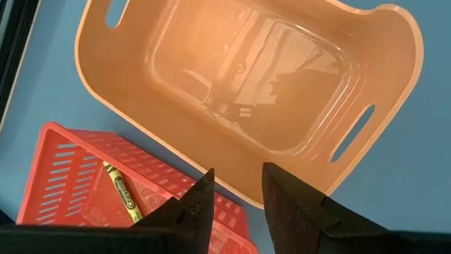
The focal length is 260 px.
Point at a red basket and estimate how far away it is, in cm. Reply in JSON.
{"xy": [72, 198], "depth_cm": 22.3}
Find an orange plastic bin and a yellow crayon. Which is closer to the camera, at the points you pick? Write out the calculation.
Orange plastic bin: pixel (246, 67), depth: about 17.8 cm
Yellow crayon: pixel (134, 210), depth: about 21.9 cm
Compare the depths: 17.8 < 21.9
Answer: orange plastic bin
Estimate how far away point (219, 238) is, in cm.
20.6
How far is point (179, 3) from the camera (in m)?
0.185
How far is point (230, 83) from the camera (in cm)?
18.3
